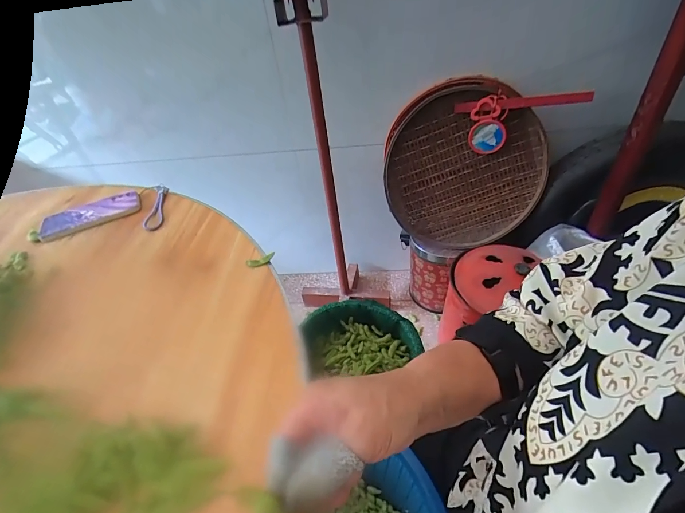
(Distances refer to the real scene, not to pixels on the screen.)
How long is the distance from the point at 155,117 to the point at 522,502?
5.136ft

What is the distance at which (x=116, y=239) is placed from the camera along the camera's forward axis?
0.57 m

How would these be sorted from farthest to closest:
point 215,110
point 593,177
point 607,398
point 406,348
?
point 215,110
point 593,177
point 406,348
point 607,398

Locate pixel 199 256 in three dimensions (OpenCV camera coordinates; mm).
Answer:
(-213, 0, 511)

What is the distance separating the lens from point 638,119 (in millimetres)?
910

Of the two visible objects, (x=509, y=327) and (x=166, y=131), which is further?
(x=166, y=131)

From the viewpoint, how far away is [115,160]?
4.955 feet

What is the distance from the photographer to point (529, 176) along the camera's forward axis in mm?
1150

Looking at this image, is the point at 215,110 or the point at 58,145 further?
the point at 58,145

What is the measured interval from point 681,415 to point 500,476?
0.401ft

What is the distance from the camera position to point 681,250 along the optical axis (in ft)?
0.64

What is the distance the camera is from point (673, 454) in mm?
146

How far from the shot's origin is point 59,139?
176.2 cm

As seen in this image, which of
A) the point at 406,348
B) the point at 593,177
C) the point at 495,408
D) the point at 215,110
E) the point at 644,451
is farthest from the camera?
the point at 215,110

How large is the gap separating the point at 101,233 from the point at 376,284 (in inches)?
44.51

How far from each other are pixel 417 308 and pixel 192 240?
1.04 metres

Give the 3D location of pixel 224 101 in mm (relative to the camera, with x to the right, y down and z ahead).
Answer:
(-413, -545, 1206)

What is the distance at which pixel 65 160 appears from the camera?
147.3 cm

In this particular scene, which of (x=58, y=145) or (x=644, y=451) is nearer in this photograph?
(x=644, y=451)

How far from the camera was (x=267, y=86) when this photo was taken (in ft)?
3.43

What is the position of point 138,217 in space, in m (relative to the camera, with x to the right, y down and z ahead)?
(-0.368, -0.070, 0.618)

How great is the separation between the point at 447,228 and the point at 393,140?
355mm

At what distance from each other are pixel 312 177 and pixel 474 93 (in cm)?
66.8
